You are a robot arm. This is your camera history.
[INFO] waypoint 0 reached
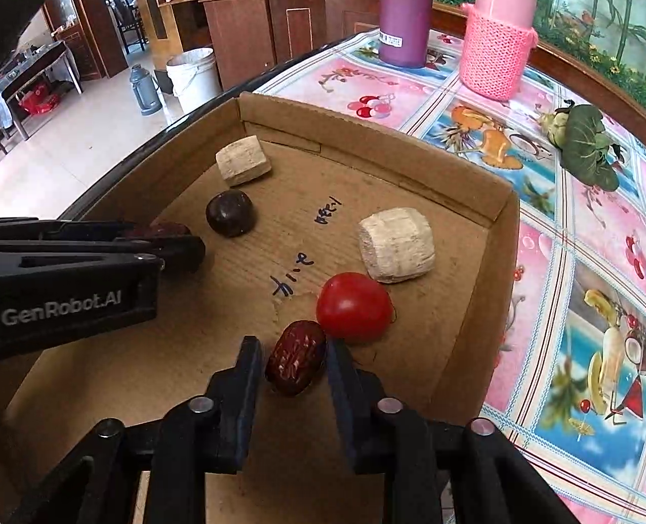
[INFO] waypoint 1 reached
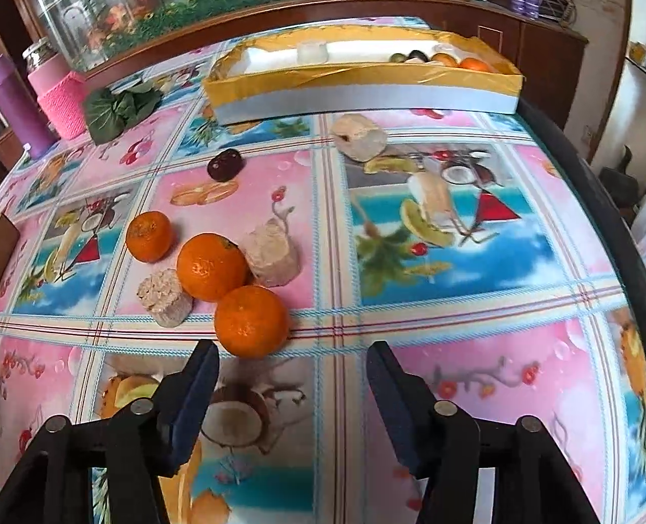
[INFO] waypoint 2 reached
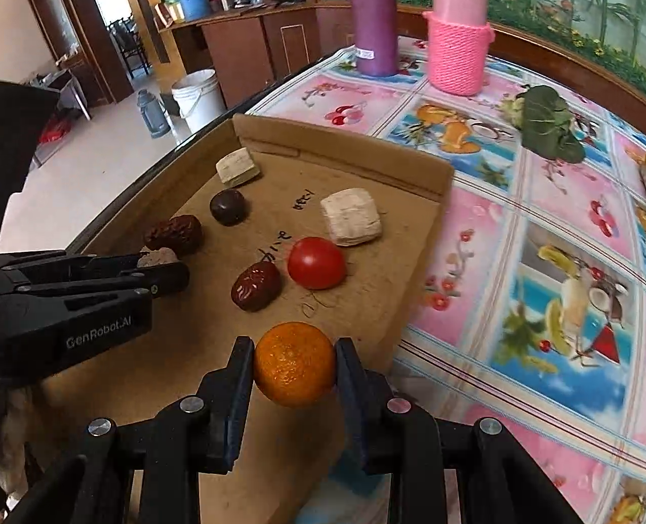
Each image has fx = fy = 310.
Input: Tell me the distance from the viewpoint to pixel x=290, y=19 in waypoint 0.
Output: Pixel x=290, y=19 in waypoint 0 sits about 104.4 cm away.
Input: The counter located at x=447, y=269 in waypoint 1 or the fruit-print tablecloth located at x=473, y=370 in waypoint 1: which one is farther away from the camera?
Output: That's the counter.
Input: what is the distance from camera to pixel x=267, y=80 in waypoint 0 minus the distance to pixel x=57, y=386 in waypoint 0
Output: 16.7 cm, approximately.
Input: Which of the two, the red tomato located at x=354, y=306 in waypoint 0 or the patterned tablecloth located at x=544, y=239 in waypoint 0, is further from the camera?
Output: The patterned tablecloth is deeper.
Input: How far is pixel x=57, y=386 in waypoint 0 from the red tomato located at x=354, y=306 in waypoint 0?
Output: 16.9 cm or so.
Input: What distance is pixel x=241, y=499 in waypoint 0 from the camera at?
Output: About 9.8 cm from the camera.
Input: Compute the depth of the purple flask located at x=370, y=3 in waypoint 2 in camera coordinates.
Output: It's 29.2 cm away.
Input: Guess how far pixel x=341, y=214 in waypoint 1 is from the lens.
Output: I'd say 18.3 cm.
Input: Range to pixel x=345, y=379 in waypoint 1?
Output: Its depth is about 12.8 cm.
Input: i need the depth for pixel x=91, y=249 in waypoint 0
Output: The depth is 7.7 cm.
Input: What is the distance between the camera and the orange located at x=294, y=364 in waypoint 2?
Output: Depth: 10.4 cm.
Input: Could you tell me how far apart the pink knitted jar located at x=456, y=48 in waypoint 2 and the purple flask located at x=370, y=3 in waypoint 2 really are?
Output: About 12.4 cm, straight-line.
